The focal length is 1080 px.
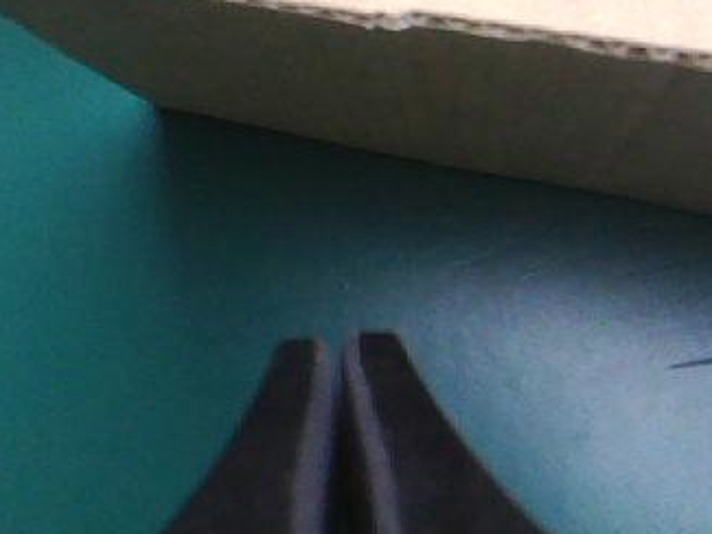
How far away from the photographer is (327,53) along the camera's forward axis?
135 millimetres

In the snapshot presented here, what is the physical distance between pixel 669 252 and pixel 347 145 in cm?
6.7

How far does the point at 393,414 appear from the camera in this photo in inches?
3.88

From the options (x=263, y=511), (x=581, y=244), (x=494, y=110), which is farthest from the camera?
(x=581, y=244)

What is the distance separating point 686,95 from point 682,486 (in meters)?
0.108

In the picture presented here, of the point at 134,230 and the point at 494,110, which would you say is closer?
the point at 494,110

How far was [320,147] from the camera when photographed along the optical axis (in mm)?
225

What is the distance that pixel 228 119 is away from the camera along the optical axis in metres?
0.223

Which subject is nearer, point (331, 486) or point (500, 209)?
point (331, 486)

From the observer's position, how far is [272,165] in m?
0.226

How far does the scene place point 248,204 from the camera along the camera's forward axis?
0.739ft

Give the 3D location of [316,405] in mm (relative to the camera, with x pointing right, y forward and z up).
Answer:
(-4, 100, -12)

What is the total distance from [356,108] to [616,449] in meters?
0.087

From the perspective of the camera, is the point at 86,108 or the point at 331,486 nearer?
the point at 331,486

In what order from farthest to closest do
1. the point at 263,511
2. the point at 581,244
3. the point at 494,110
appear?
the point at 581,244 → the point at 494,110 → the point at 263,511

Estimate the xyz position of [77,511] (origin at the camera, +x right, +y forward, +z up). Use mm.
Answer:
(-55, 221, -48)

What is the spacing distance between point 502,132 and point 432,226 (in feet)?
0.191

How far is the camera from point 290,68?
0.148 m

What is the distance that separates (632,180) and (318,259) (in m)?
0.066

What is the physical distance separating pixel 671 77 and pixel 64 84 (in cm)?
15.5

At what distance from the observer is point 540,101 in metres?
0.137

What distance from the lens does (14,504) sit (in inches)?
8.75

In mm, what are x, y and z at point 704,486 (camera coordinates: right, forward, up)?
(63, 208, -40)
